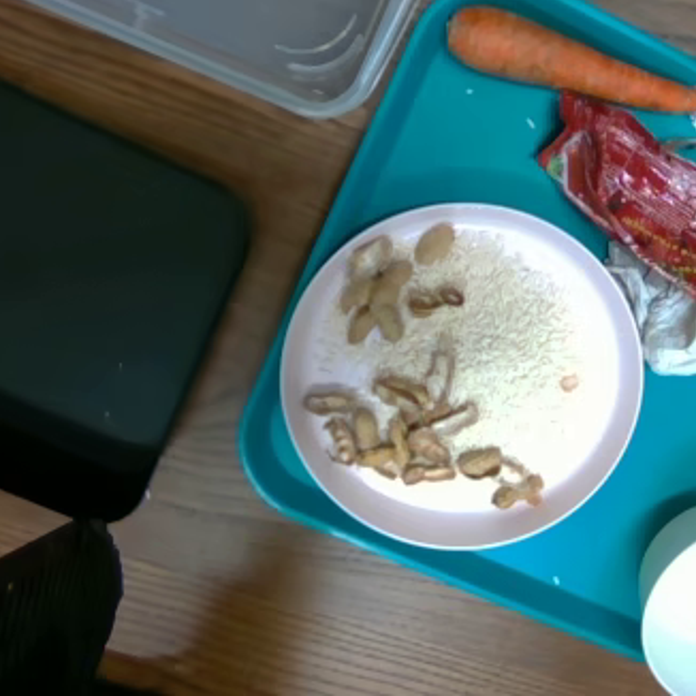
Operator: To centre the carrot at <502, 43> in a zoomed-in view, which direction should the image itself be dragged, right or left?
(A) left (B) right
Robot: (A)
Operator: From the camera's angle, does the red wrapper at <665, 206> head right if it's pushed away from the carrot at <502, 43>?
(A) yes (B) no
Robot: (A)
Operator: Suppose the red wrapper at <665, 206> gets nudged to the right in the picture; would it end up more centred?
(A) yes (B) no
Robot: (B)
